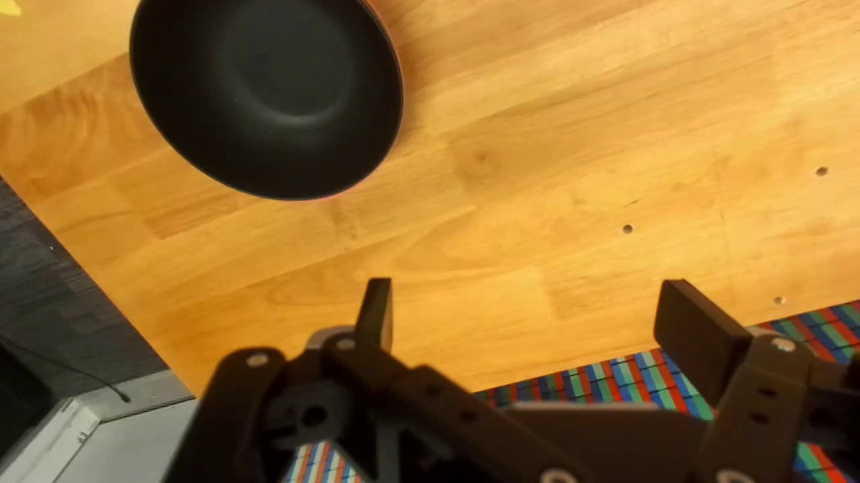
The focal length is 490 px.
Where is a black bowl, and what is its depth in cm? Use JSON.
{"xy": [283, 94], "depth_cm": 38.1}
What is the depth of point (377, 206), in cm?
45.0
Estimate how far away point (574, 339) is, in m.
0.519
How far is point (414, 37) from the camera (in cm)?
37.6
